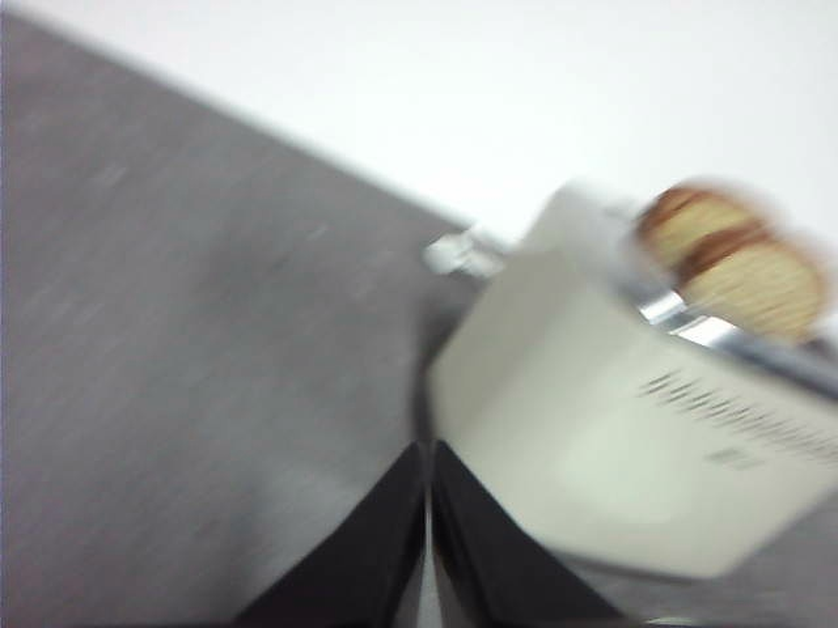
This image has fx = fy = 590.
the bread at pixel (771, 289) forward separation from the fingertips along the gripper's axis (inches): 8.2
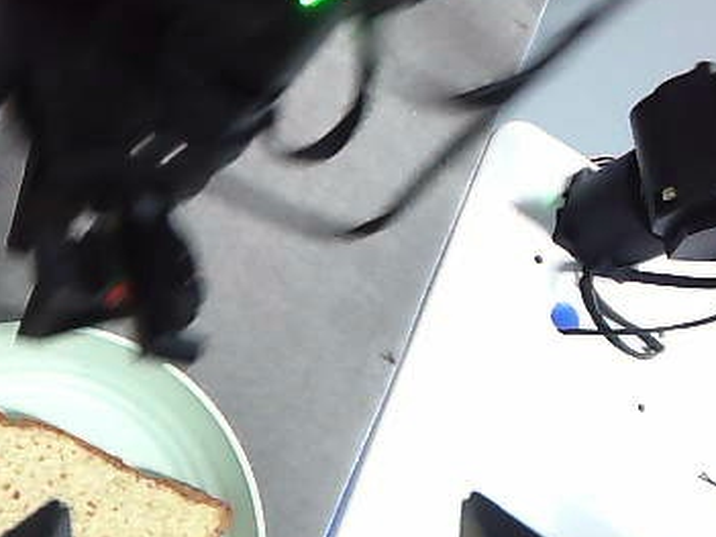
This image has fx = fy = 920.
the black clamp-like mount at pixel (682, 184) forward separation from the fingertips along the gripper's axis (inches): 13.1
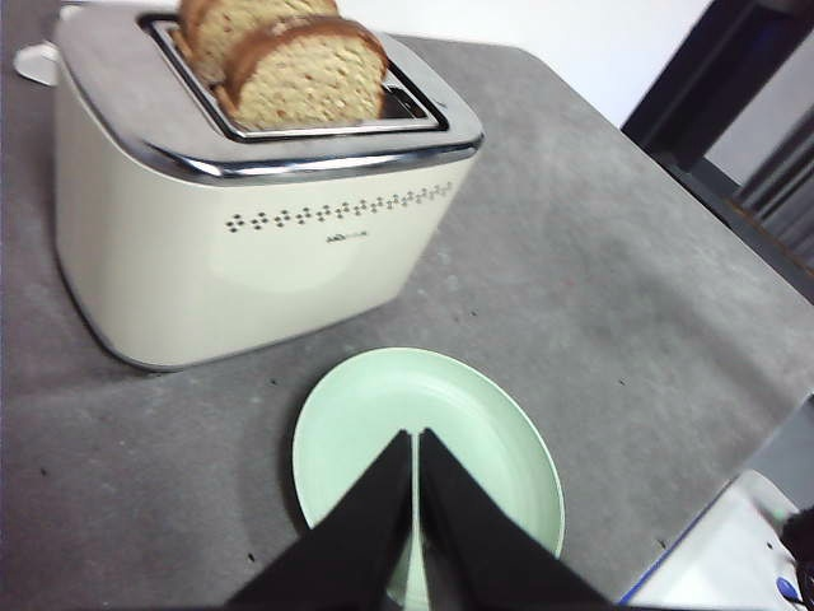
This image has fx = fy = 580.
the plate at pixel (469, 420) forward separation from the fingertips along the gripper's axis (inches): 11.5
